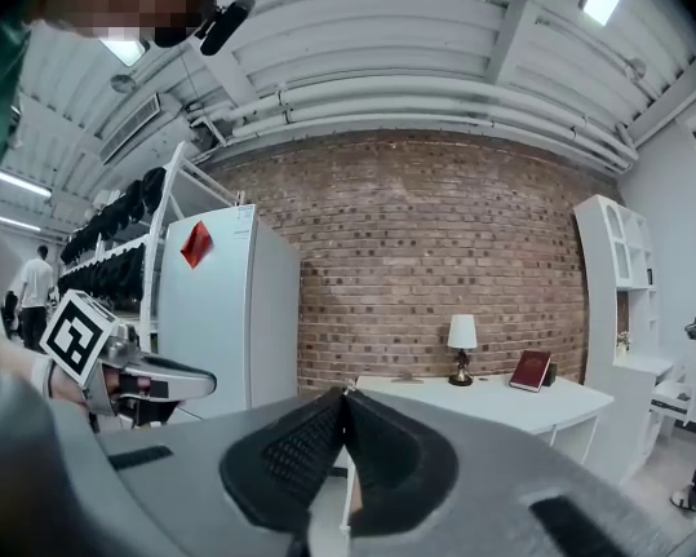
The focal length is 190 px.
Roughly how far is the surface at column 309, row 326 from the surface at column 315, row 202 in the actual scene?
848 mm
Can you see whether the surface at column 487, row 239 or the surface at column 221, row 354 is farther from the camera?
The surface at column 487, row 239
Which would the camera see as farther away: the desk located at column 496, row 399 or the surface at column 292, row 132?
The surface at column 292, row 132
Where along the depth axis is the surface at column 315, row 202, counting from the camera?
1320 mm
I'd like the distance from the camera to the surface at column 309, row 326.
1186 mm
I'd like to know the distance between the surface at column 292, row 132 and the desk located at column 496, row 399.
2288 mm
